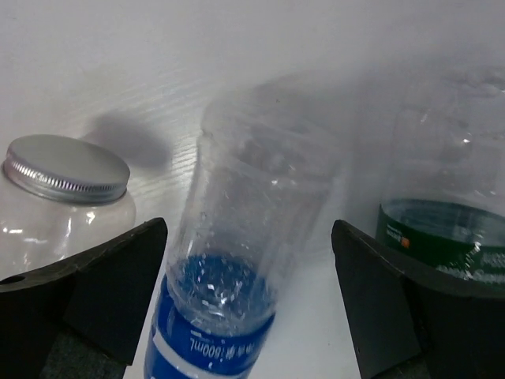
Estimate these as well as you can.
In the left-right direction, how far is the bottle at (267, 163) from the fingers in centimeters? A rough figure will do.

1 centimeter to the right.

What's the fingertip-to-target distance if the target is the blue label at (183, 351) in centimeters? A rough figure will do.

Around 6 centimeters.

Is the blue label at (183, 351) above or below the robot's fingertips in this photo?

The blue label at (183, 351) appears below the robot's fingertips in the photo.

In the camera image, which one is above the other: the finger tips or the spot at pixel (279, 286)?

In the camera image, the finger tips are above the spot at pixel (279, 286).

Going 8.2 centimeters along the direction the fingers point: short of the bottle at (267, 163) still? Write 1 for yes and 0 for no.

0

